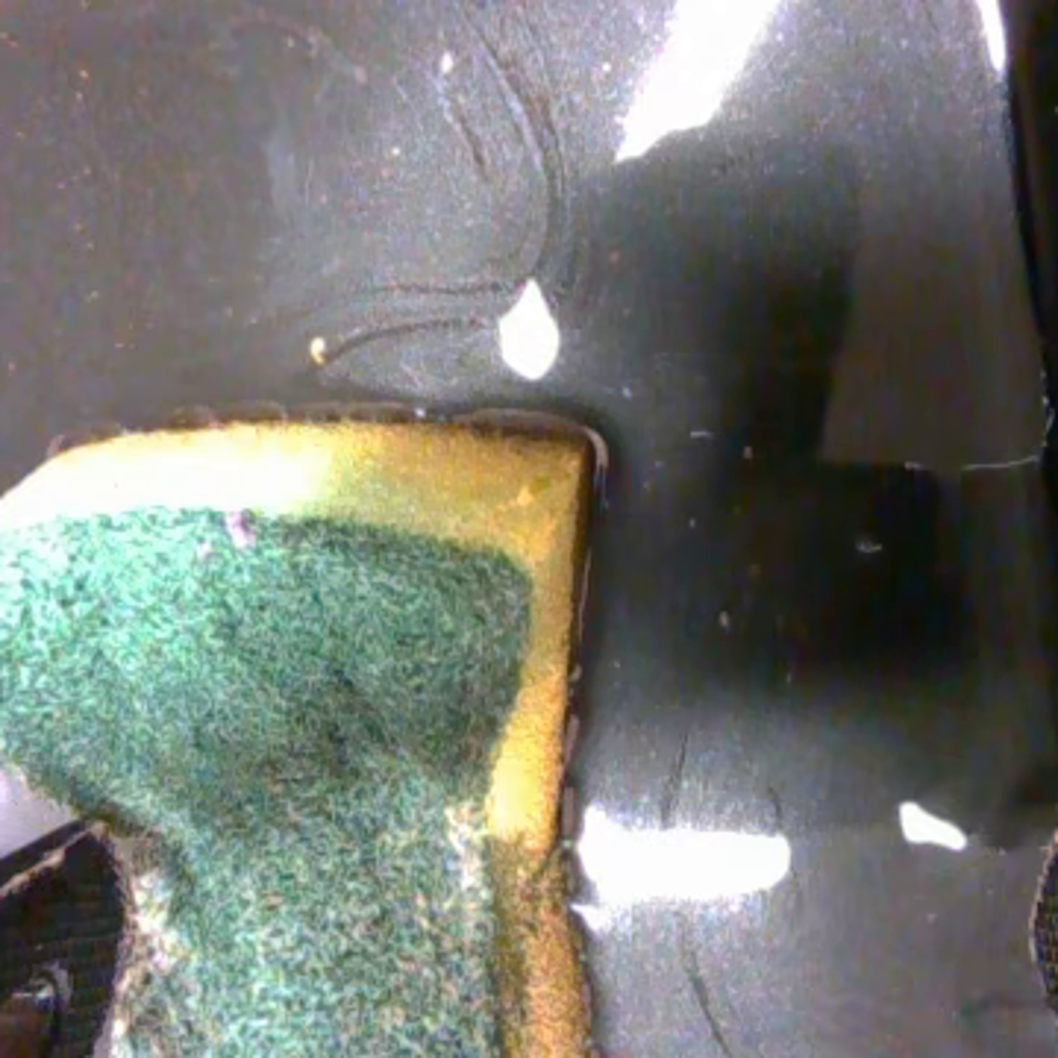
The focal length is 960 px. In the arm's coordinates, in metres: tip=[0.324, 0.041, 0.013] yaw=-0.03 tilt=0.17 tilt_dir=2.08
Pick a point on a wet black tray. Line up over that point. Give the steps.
Wet black tray: at (821, 295)
Spot straight below the gripper: (589, 778)
Offset right in the picture: about 0.022 m
Offset up in the picture: about 0.056 m
Picture right, in the arm's axes = (cos(yaw), sin(yaw)) = (cos(-0.03), sin(-0.03)) = (1.000, -0.030)
Picture up, in the arm's axes = (-sin(yaw), cos(yaw)) = (0.030, 1.000)
Move = offset right * picture right + offset up * picture up = 0.022 * (1.000, -0.030) + 0.056 * (0.030, 1.000) = (0.024, 0.055) m
Goal = tip + move = (0.324, 0.041) + (0.024, 0.055) = (0.348, 0.096) m
Length of the move = sqrt(0.024^2 + 0.055^2) = 0.060 m
Already lined up (within 0.02 m)? 0.060 >= 0.02, so no
